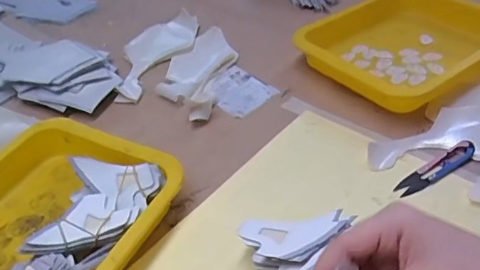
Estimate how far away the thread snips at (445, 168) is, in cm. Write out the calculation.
Edge pixels: (394, 191), (471, 142)
Physical span ≈ 9.2 cm
Span in the image = √((471 - 394)² + (191 - 142)²) = 91 px
Focal length ≈ 460 px
Distance = focal length × physical span / span in the image = 460 × 9.2 / 91 = 46.5 cm
